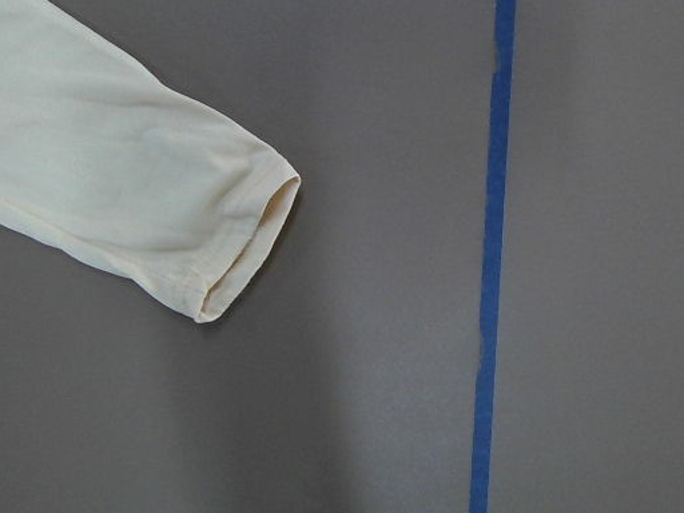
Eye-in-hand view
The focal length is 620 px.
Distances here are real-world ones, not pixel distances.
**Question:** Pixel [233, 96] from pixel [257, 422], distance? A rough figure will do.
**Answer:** 17 centimetres.

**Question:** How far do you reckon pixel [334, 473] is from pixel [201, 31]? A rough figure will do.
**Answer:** 24 centimetres.

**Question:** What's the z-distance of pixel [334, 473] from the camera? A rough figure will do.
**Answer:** 34 centimetres.

